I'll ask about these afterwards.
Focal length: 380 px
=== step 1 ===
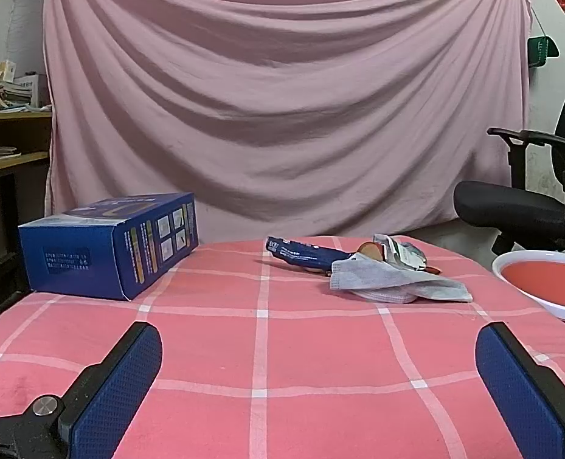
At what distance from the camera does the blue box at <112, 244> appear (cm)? approximately 30.6 cm
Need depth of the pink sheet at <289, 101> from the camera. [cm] approximately 117.0 cm
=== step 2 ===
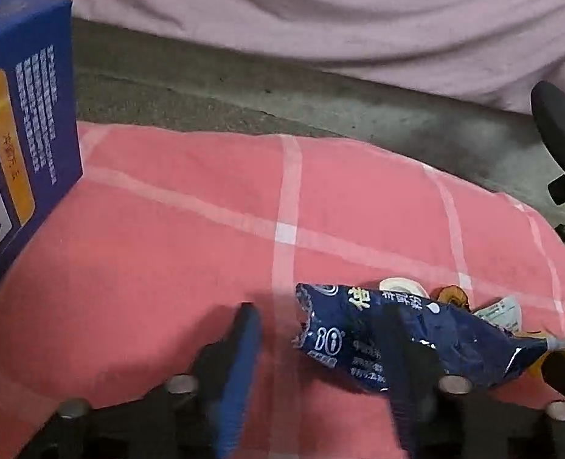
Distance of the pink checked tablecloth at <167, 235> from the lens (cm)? approximately 14.4 cm
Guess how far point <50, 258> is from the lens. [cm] approximately 11.7 cm
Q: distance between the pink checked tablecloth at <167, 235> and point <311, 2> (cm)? approximately 77.8 cm
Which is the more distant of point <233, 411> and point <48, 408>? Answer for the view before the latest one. point <233, 411>
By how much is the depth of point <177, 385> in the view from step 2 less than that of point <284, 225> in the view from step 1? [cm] 118.9 cm
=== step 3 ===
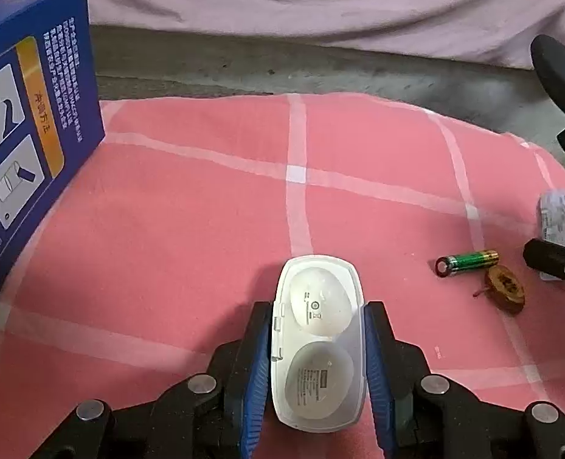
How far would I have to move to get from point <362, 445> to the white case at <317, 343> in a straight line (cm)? approximately 3.8 cm
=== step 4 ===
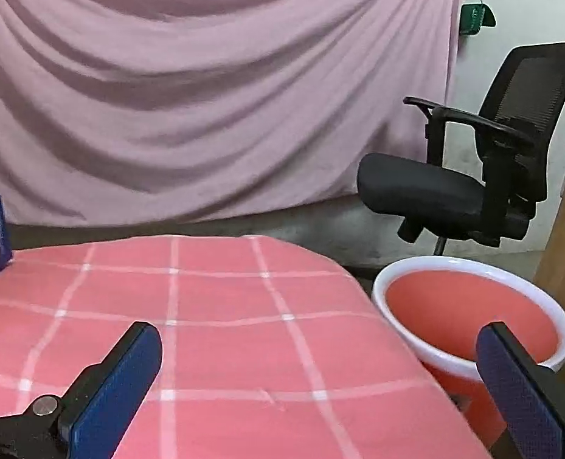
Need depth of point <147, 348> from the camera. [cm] approximately 10.0 cm
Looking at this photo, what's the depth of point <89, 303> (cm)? approximately 31.0 cm
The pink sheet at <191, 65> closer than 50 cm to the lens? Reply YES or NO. NO
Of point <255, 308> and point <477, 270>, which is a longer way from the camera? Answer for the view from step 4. point <477, 270>
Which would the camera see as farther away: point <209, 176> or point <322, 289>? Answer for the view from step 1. point <209, 176>
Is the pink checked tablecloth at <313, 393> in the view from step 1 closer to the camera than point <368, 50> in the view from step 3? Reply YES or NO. YES
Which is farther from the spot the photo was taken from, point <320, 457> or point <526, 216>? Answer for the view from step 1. point <526, 216>
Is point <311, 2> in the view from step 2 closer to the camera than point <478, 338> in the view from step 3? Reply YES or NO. NO
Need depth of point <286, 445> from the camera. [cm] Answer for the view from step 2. approximately 10.6 cm
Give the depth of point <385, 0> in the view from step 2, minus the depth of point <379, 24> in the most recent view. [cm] -37.7 cm
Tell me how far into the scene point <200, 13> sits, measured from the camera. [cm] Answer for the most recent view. approximately 96.3 cm
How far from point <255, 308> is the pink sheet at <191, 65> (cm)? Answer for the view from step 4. approximately 87.7 cm
